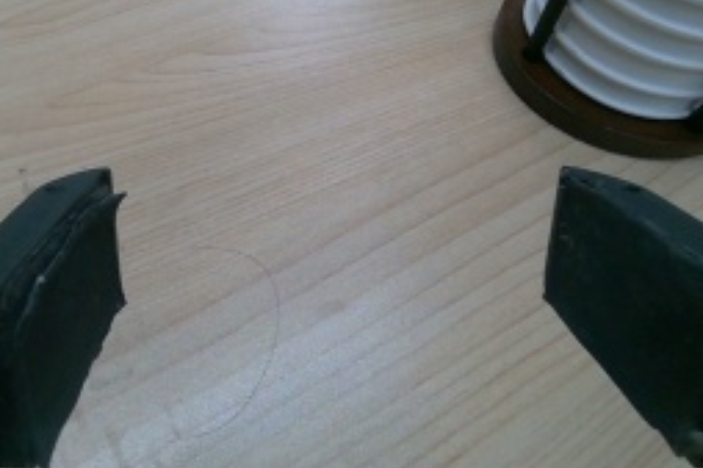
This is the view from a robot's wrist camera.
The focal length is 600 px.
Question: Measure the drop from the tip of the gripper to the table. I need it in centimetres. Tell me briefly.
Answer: The drop is 8.0cm.

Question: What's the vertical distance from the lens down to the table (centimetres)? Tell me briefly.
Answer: The camera is at 17.5cm.

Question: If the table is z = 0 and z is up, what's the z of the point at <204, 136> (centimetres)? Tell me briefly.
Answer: It's 0.0cm up.

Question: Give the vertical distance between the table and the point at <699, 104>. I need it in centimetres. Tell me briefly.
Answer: It's 2.0cm up.

